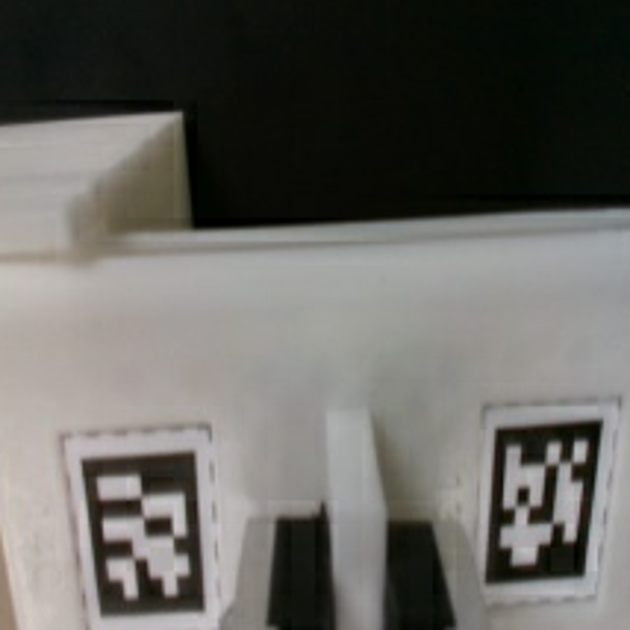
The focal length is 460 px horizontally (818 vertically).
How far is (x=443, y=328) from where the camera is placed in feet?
0.332

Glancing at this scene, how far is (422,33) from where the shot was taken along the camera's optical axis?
0.397 ft

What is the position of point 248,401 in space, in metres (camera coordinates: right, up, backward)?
(-0.015, -0.011, -0.104)

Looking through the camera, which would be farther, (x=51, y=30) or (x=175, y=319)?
(x=51, y=30)

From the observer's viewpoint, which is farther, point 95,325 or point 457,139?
point 457,139

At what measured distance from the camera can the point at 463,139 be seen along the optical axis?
0.126 meters

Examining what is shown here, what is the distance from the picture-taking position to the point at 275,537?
104 millimetres

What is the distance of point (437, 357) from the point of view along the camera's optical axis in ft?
0.336

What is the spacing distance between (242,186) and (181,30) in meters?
0.028

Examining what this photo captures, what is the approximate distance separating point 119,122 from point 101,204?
0.035 meters

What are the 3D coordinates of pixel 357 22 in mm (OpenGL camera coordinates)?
(11, 43, -121)

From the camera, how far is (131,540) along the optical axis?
4.35 inches

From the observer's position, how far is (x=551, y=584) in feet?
0.378

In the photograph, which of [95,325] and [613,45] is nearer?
[95,325]

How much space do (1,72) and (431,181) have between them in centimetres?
11.9

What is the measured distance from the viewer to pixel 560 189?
12.8 cm

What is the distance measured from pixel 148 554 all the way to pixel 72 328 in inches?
1.37

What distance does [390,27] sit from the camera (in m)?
0.121

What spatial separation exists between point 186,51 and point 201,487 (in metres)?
0.064

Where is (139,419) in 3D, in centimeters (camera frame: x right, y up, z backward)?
(-3.9, -1.3, -10.4)
